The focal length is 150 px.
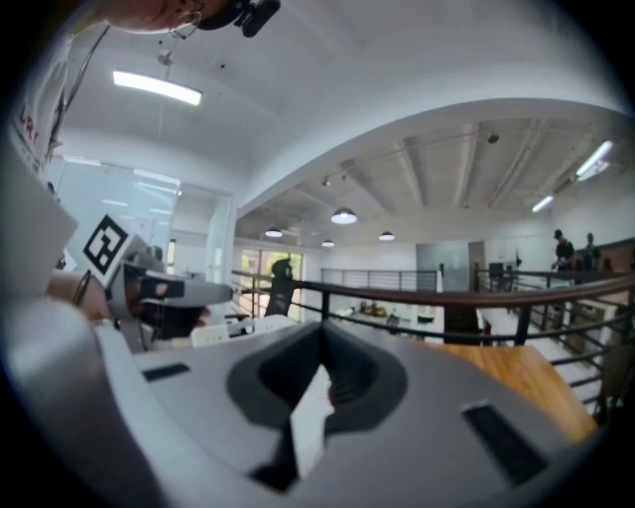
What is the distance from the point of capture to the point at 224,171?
2395mm

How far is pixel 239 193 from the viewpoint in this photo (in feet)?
8.553

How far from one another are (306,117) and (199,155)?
6.867 feet

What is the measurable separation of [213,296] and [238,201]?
9.869ft

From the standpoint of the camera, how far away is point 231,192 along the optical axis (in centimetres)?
249.3

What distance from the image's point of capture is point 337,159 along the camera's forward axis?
1.311 meters

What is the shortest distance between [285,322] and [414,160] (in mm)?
4331

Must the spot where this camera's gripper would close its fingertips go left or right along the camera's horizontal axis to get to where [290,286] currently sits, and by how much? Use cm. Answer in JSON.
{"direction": "left", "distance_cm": 21.5}

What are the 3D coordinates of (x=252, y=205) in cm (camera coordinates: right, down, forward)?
(-121.9, -79.5, 247.9)

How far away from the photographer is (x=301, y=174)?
62.38 inches

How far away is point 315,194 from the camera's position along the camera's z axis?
4758mm

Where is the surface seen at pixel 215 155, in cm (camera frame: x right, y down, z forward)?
(-203.2, -184.3, 225.1)

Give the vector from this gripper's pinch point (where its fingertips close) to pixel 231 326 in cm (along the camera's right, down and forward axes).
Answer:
(-21.9, 14.2, 21.5)

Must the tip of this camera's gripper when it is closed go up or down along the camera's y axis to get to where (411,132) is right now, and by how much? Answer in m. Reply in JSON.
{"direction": "up", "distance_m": 0.969}

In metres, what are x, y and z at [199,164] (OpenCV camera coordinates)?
(-2.203, -1.572, 2.057)

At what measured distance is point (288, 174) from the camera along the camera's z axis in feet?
5.275

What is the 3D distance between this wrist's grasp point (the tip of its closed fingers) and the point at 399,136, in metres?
1.426

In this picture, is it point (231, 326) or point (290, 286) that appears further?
point (290, 286)

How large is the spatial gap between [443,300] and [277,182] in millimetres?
1993

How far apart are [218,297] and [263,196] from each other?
2303 mm

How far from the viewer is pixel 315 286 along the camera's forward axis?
117.9 cm

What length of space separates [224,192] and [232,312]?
7.310 ft

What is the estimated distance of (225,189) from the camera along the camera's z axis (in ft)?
7.916

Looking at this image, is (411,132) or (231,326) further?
(411,132)
